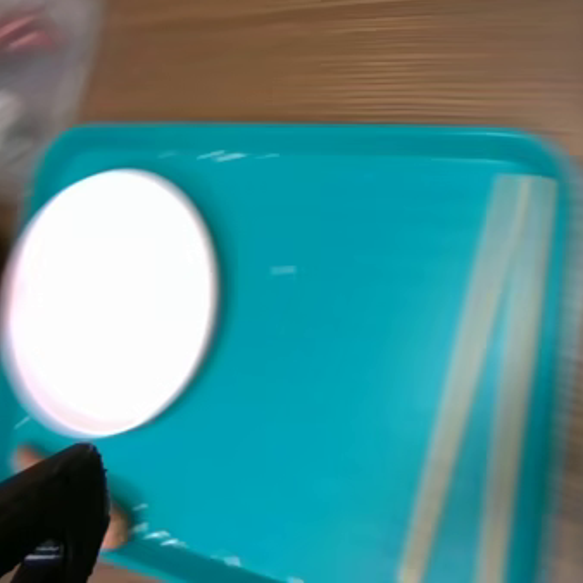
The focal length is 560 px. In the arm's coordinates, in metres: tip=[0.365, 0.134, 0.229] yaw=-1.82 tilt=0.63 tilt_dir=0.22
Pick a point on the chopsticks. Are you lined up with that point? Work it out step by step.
Chopsticks: at (478, 368)
Where the gripper would land if lowered vertically: (503, 381)
Offset right in the picture: about -0.013 m
Offset up in the picture: about 0.008 m
Picture right, in the arm's axes = (cos(yaw), sin(yaw)) = (cos(-1.82), sin(-1.82)) = (-0.247, -0.969)
Picture up, in the arm's axes = (-sin(yaw), cos(yaw)) = (0.969, -0.247)
Move = offset right * picture right + offset up * picture up = -0.013 * (-0.247, -0.969) + 0.008 * (0.969, -0.247) = (0.011, 0.011) m
New position = tip + move = (0.365, 0.134) + (0.011, 0.011) = (0.376, 0.145) m
Distance to move = sqrt(0.011^2 + 0.011^2) = 0.016 m
Lined up (within 0.02 m)? 0.016 < 0.02, so yes
